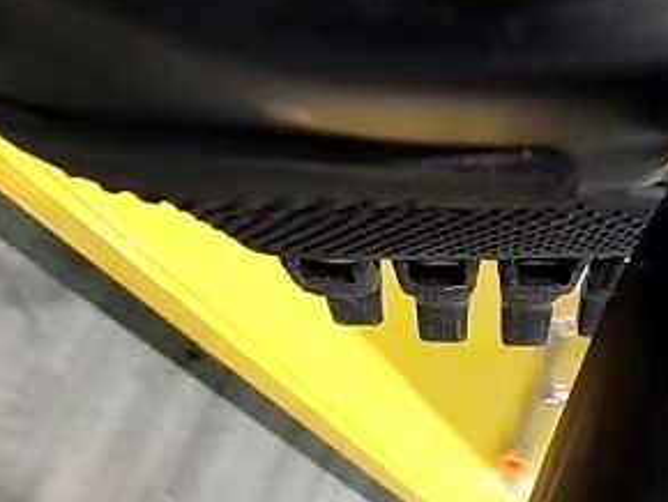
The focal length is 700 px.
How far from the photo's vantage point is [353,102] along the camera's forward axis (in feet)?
0.185

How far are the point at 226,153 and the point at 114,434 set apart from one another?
70.2 cm

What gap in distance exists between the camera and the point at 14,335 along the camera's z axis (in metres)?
0.663

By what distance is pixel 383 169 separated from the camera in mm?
62

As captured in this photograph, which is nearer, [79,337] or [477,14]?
[477,14]

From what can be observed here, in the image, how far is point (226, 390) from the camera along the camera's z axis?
80.9 centimetres

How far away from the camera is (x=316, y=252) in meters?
0.102

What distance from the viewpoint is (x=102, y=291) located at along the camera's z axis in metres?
0.721

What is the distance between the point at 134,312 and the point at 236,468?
210 mm

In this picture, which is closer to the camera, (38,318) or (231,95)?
(231,95)

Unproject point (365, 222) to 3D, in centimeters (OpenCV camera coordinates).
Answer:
(0.4, -0.3, 9.2)

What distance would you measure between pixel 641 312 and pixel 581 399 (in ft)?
0.041

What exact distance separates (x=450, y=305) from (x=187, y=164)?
102 millimetres

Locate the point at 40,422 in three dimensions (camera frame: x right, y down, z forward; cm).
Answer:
(-25.3, 15.5, 66.7)

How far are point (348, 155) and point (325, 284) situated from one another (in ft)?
0.268

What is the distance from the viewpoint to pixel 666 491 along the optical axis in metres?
0.057

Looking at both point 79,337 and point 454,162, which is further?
point 79,337

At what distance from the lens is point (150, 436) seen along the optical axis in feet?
2.419

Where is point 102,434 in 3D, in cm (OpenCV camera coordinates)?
(-21.5, 17.6, 70.4)

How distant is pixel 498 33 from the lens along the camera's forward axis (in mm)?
50
